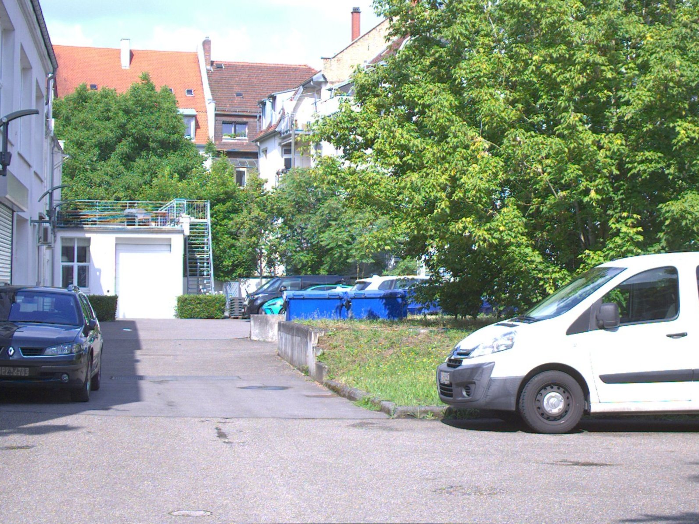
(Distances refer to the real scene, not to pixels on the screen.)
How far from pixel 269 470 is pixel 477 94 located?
49.0 ft

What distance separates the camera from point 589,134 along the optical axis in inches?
906

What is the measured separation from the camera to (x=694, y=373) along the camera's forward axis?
1577 cm

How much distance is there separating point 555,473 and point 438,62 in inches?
620

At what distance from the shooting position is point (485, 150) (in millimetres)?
23635

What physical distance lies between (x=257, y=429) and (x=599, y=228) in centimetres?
1232

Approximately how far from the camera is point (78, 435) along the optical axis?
47.9ft

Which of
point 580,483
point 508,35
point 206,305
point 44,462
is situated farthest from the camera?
point 206,305

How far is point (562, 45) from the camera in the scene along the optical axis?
25.5m

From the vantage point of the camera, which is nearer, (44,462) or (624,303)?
(44,462)

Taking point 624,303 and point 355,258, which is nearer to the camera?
point 624,303

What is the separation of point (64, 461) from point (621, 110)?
1388 cm

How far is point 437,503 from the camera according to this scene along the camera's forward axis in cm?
960

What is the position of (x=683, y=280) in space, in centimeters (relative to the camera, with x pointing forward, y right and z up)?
(1584, 354, -19)

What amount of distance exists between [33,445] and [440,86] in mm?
15142

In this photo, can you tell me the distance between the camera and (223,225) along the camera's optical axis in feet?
247

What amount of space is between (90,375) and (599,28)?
9.80m

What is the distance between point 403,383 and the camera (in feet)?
67.2

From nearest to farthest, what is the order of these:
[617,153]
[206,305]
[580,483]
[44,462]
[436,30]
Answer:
[580,483], [44,462], [617,153], [436,30], [206,305]

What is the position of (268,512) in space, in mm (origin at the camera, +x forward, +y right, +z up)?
(9301, -500, -1545)

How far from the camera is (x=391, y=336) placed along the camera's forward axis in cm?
2508

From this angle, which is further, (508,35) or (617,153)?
(508,35)

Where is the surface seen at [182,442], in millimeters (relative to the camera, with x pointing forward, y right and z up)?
(13990, -1557, -1679)
